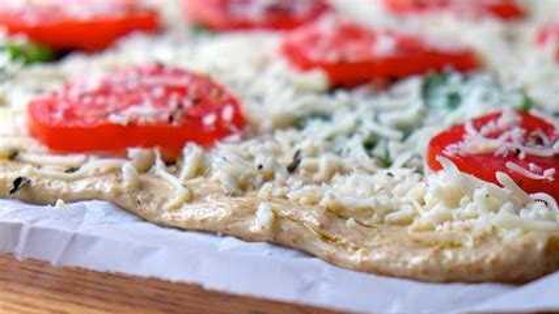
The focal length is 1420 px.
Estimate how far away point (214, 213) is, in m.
0.31
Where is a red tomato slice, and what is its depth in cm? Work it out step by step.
Pixel: (135, 110)
Edge pixels: (30, 118), (240, 107)
Size in pixels = √((240 - 30)² + (118 - 107)²) = 210 px
True size ≈ 5.2 cm
Depth = focal length · true size / size in pixels = 1420 · 5.2 / 210 = 35.2 cm
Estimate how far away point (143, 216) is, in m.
0.32
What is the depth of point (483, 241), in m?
0.30
